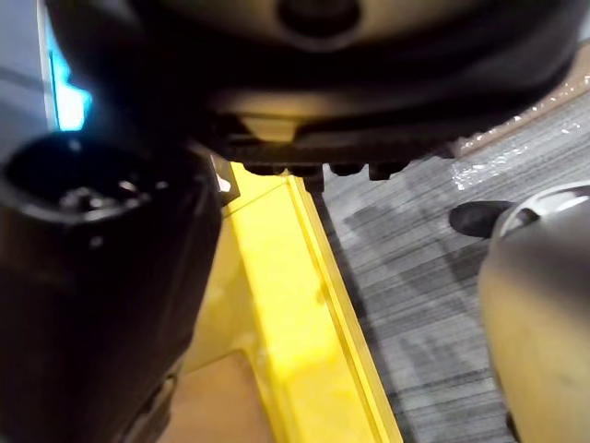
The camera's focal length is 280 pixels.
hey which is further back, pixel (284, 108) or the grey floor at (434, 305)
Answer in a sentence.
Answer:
The more distant is the grey floor at (434, 305).
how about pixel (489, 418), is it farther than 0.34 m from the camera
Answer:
Yes.
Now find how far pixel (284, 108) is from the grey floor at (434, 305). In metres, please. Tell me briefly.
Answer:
Looks like 0.63 m.
